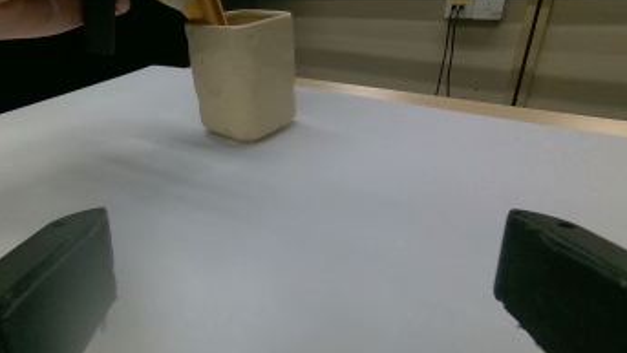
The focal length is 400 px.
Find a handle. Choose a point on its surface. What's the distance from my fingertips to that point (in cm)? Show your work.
Where the fingertips would meet: at (299, 218), depth ≈ 11.2 cm
Handle: at (103, 26), depth ≈ 33.7 cm
Ahead = object depth - fingertip depth = 33.7 - 11.2 = 22.5 cm
Right of the fingertips ≈ -14.9 cm
Down from the fingertips ≈ -15.0 cm
Total distance = √(ahead² + right² + down²) = √(22.5² + (-14.9)² + (-15.0)²) = 30.9 cm
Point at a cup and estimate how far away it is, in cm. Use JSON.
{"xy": [244, 52], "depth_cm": 33.8}
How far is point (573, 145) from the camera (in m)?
0.336
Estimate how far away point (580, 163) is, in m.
0.310
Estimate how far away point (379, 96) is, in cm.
54.0
